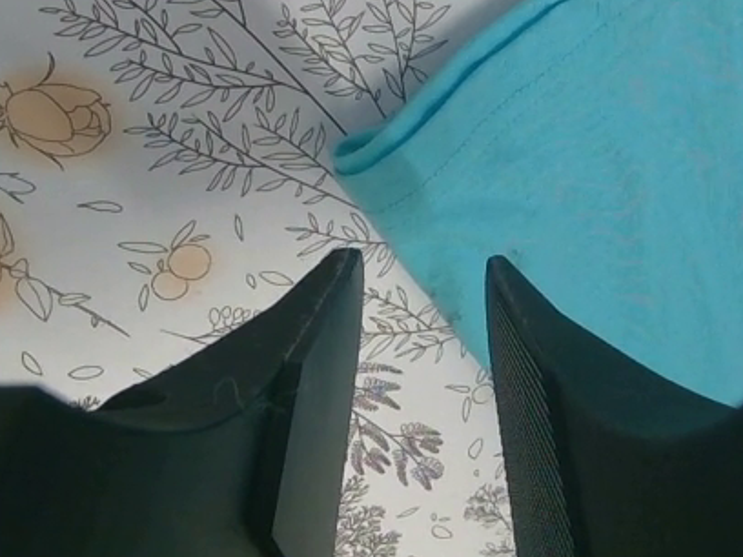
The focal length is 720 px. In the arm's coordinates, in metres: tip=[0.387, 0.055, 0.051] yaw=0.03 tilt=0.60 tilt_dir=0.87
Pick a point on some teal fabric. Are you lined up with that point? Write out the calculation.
Teal fabric: at (740, 139)
Spot straight below the gripper: (377, 219)
Error right in the picture ≈ 0.120 m
Error up in the picture ≈ -0.001 m
Picture right, in the arm's axes = (cos(yaw), sin(yaw)) = (cos(0.03), sin(0.03)) = (1.000, 0.030)
Picture up, in the arm's axes = (-sin(yaw), cos(yaw)) = (-0.030, 1.000)
Move = error right × picture right + error up × picture up = 0.120 × (1.000, 0.030) + (-0.001) × (-0.030, 1.000) = (0.120, 0.003) m
New position = tip + move = (0.387, 0.055) + (0.120, 0.003) = (0.507, 0.058) m
Length of the move = √(0.120² + 0.003²) = 0.120 m
Lined up (within 0.02 m)? 0.120 ≥ 0.02, so no
